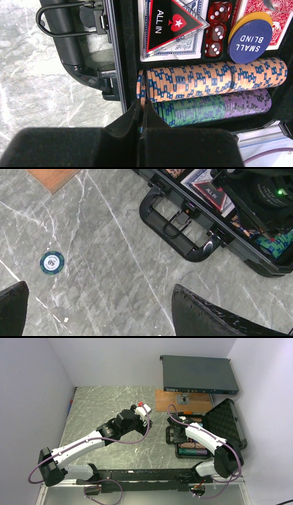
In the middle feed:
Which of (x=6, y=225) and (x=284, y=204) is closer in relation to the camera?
(x=284, y=204)

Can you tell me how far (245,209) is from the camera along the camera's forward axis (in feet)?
0.891

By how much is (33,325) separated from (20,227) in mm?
170

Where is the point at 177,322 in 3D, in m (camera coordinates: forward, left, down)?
(0.136, -0.016, 0.037)

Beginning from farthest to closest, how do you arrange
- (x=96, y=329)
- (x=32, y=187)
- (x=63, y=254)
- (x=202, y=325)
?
(x=32, y=187) → (x=63, y=254) → (x=96, y=329) → (x=202, y=325)

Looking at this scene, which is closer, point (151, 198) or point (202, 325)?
point (202, 325)

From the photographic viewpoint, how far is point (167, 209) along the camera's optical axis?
1.426 feet

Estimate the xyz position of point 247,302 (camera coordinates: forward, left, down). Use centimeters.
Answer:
(39.4, -15.1, 7.6)

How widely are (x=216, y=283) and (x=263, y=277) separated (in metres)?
0.075

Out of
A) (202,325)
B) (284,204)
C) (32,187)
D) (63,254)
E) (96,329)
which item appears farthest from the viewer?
(32,187)

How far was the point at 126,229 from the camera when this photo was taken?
1.369 ft

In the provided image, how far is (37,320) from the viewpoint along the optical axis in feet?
1.173

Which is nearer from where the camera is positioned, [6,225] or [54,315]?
[54,315]

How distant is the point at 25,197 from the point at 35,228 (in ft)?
0.220

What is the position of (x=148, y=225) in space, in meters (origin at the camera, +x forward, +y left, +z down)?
(0.412, -0.002, -0.044)

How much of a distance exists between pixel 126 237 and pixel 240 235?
0.171 meters

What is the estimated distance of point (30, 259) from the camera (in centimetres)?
38.7

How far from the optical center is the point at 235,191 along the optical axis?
0.264 meters

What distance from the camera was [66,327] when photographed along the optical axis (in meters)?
0.359

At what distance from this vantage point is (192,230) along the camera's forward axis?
426mm

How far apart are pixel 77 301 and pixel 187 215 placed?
0.219 metres

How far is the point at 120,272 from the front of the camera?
39.3 cm

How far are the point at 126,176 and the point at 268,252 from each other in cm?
26.2
